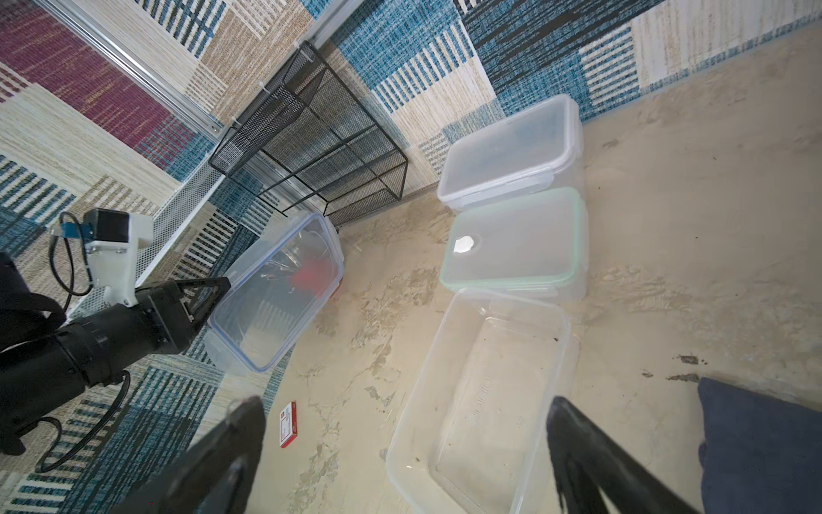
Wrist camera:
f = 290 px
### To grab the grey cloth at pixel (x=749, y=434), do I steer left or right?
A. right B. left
A.

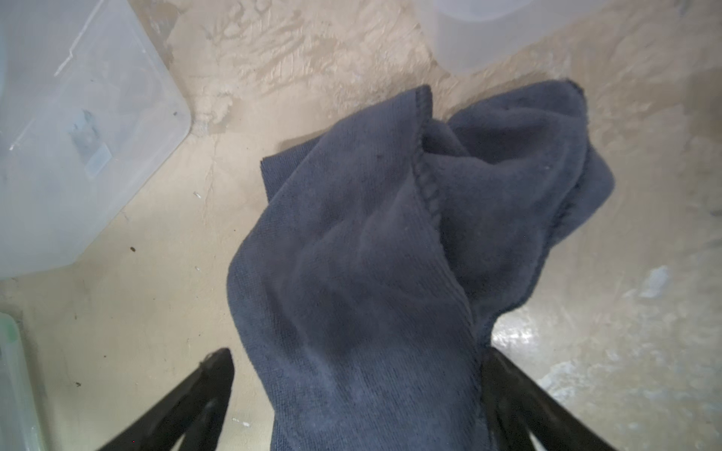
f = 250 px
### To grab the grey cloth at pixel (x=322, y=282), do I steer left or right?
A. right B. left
B.

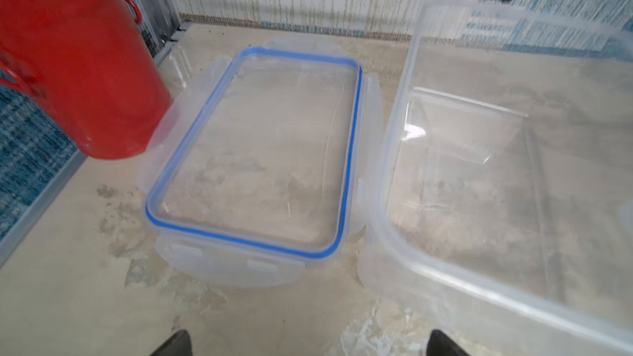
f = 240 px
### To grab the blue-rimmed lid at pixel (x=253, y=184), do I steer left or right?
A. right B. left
B.

